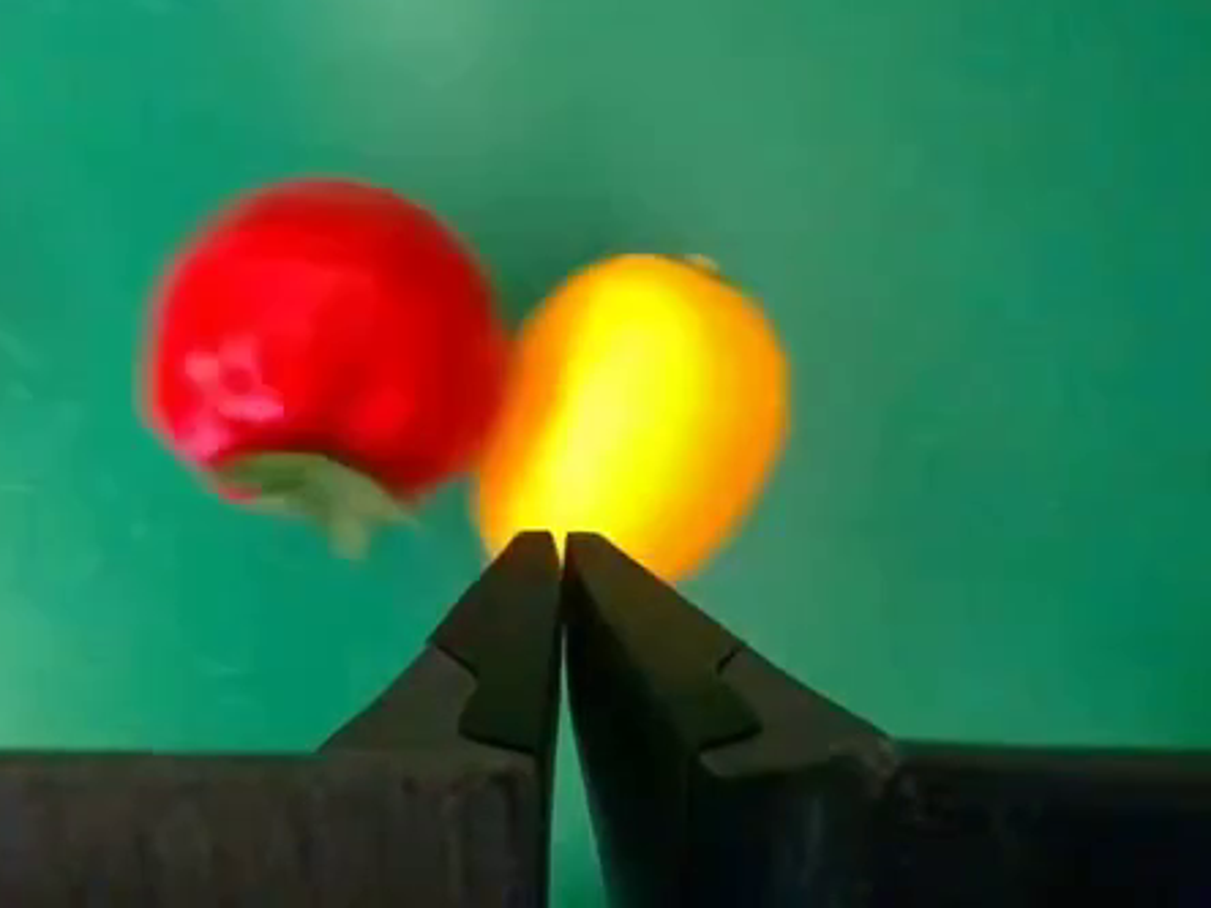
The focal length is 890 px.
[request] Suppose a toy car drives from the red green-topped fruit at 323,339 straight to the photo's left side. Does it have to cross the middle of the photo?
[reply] No
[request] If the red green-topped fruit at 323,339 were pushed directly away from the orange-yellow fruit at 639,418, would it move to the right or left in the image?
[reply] Left
